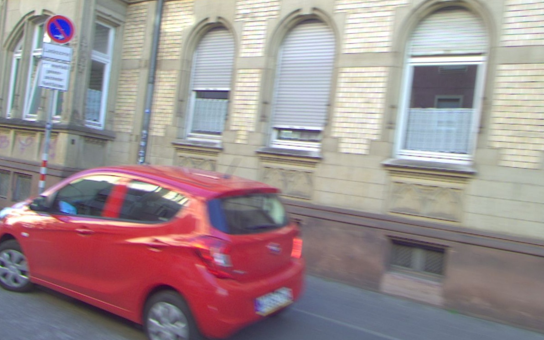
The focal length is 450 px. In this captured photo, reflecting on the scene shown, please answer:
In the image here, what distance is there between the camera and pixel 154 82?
914 centimetres

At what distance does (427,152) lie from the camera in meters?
6.32

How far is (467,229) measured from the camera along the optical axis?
5.69m

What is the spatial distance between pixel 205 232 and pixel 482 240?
3734mm

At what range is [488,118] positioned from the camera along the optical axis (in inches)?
223

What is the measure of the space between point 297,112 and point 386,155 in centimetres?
181

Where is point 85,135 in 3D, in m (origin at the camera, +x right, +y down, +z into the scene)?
(-3.63, -0.65, 9.06)

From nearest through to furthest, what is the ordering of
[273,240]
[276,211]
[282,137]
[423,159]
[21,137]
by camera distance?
1. [273,240]
2. [276,211]
3. [423,159]
4. [282,137]
5. [21,137]

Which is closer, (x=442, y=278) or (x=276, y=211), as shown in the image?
(x=276, y=211)

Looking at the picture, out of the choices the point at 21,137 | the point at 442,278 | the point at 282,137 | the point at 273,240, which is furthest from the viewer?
the point at 21,137

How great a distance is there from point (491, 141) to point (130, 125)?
22.4 feet

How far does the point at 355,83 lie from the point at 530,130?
8.08 feet

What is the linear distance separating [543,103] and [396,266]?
2.84 meters

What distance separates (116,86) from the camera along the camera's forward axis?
9635mm

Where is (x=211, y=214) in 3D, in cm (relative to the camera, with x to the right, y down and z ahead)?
(-50, 36, 373)

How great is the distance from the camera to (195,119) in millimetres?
8963

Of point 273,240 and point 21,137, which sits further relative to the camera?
point 21,137

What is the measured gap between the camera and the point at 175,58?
29.3 feet

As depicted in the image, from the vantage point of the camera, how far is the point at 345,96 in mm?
6812

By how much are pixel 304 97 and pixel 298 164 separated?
3.63 feet

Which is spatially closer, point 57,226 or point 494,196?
point 57,226

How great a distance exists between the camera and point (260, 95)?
25.3 feet

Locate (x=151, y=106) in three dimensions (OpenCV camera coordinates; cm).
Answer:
(-237, -121, 911)
